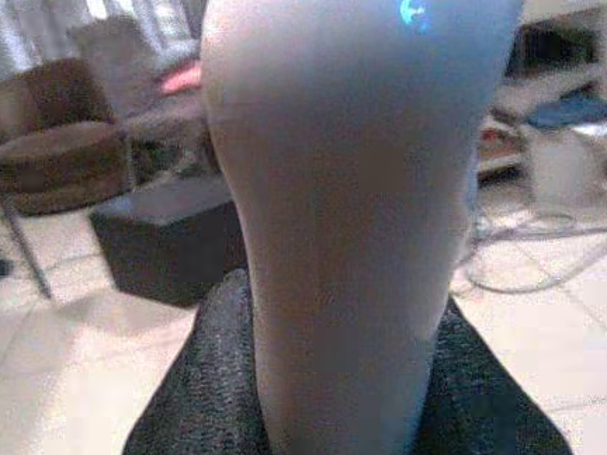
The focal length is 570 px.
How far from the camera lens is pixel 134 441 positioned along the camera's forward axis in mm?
72

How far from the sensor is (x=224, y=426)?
57mm

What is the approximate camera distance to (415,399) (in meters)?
0.061

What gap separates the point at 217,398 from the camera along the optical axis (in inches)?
2.35

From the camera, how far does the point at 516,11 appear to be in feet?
0.203

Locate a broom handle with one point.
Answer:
[360,202]

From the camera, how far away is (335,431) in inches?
2.31

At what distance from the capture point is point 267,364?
0.194 ft

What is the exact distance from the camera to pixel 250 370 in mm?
62
